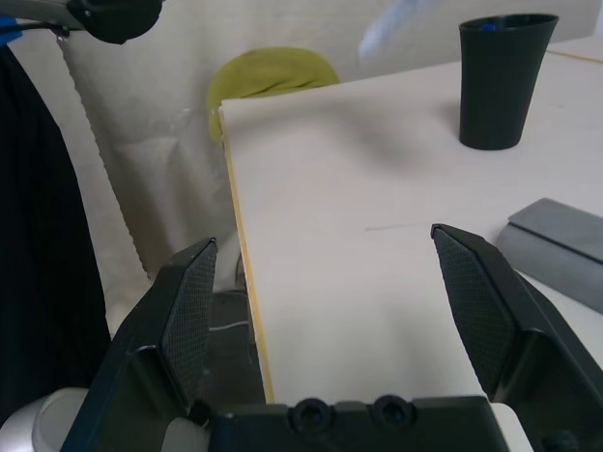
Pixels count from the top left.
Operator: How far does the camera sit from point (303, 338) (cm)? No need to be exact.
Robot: about 21 cm
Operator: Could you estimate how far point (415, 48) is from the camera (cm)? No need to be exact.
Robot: about 101 cm
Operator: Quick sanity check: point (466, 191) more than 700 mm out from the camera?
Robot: no
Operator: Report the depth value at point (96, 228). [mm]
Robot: about 1026 mm
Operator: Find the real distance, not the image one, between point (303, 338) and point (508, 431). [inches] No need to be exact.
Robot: about 4 in
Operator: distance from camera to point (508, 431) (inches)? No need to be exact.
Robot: about 6 in
